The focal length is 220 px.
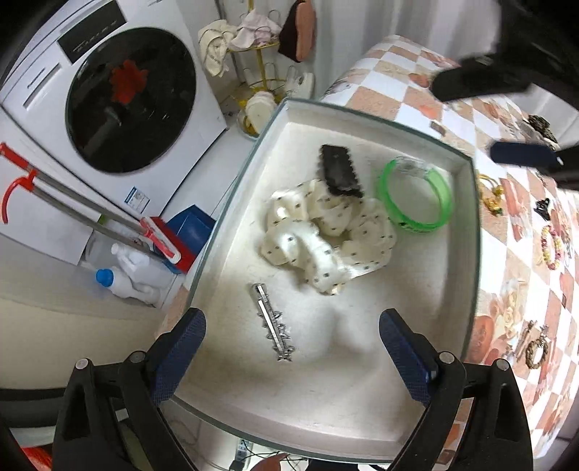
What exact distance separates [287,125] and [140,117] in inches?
23.94

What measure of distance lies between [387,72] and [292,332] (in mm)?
399

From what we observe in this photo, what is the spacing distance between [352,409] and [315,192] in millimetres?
173

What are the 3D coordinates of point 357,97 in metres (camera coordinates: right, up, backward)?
(0.087, 0.197, -0.237)

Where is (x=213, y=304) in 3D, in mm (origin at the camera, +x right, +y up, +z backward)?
(-64, -46, -171)

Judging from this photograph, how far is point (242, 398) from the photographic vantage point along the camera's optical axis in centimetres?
14.9

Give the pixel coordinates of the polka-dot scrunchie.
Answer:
(318,236)

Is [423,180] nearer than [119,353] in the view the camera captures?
Yes

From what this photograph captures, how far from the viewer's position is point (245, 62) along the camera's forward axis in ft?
2.816

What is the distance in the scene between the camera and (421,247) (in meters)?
0.174

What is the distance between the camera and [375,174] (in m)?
0.197

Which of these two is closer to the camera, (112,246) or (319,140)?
(319,140)

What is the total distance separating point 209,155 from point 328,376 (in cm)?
102.6

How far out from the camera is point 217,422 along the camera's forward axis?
12.0cm

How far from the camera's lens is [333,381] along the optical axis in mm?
149

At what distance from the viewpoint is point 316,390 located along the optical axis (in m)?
0.148

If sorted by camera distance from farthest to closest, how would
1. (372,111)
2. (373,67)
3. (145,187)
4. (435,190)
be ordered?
(145,187) > (373,67) > (372,111) > (435,190)

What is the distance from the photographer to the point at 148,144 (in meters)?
0.584
